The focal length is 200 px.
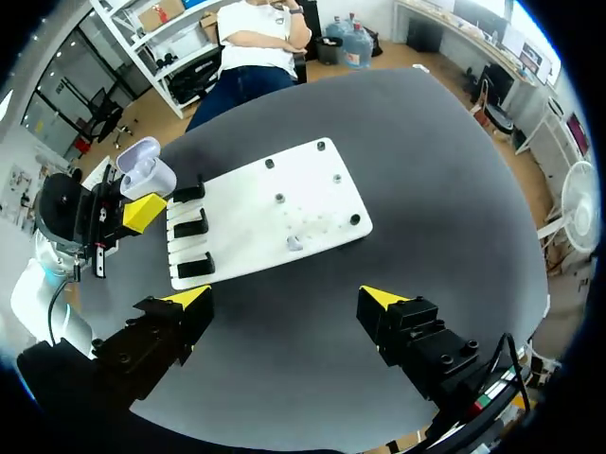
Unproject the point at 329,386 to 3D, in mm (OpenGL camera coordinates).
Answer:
(46, -208, -183)

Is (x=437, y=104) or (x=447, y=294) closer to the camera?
(x=447, y=294)

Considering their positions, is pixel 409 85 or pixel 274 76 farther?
pixel 274 76

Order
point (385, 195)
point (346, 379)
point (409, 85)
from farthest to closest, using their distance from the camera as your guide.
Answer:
1. point (409, 85)
2. point (385, 195)
3. point (346, 379)

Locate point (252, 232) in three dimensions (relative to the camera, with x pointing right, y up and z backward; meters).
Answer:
(-0.052, -0.016, -0.261)

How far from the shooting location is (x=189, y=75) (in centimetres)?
129.6

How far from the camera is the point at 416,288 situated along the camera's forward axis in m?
0.204

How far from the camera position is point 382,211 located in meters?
0.244

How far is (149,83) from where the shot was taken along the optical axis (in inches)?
84.02

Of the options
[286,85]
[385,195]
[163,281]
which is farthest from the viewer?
[286,85]

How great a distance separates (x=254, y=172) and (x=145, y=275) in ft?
0.884

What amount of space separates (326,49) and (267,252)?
201.8 cm

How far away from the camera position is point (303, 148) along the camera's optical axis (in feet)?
0.951

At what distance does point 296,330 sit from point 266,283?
7.1cm

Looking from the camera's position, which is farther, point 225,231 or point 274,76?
point 274,76

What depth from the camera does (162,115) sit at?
5.753 feet

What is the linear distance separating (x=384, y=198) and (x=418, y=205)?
51 millimetres

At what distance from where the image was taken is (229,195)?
28.7cm

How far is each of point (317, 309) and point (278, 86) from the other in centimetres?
83.0

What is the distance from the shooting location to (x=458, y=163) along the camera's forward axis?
0.795 ft

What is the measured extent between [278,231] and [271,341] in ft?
0.471

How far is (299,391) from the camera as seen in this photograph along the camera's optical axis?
0.187 m

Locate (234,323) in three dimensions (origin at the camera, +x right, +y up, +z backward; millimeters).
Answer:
(-76, -135, -232)
